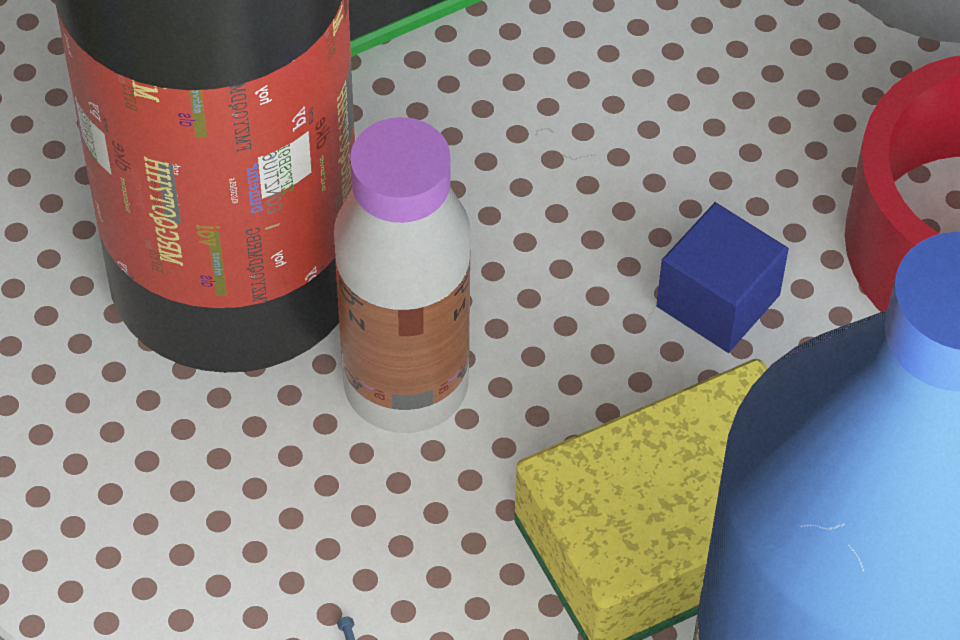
### I want to know how far the point at x=307, y=141 is from the camera. Roughly is fine.
By my estimate, the point at x=307, y=141 is 83 cm from the camera.

### What distance is there between the point at x=291, y=204 and the sponge near x=632, y=509? Roughly is fine.
The actual distance between the point at x=291, y=204 and the sponge near x=632, y=509 is close to 14 cm.

### Estimate the distance from the camera to the block near x=721, y=277. Roughly is fine.
Relative to the camera, the block near x=721, y=277 sits at a depth of 90 cm.

### Is the point at x=392, y=239 more remote from the camera than the point at x=632, y=191? Write 1 for yes and 0 for no.
0

### How far is the bottle near x=403, y=279 away from the point at x=363, y=107? Roughly is fine.
The direct distance between the bottle near x=403, y=279 and the point at x=363, y=107 works out to 16 cm.

### camera distance: the point at x=668, y=590 less than the point at x=363, y=107? Write 1 for yes and 0 for no.
1

### The bottle near x=403, y=279 is how far from the camera? Roughly is fine.
From where the picture was taken, the bottle near x=403, y=279 is about 83 cm away.

